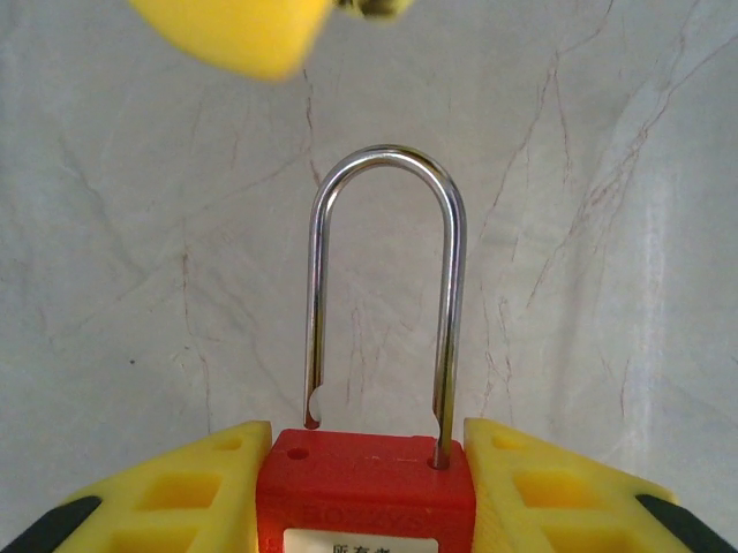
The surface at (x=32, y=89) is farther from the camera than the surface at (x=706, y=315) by 34 millimetres.
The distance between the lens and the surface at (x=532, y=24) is 150 millimetres.
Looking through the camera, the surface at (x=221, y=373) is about 153 millimetres away.
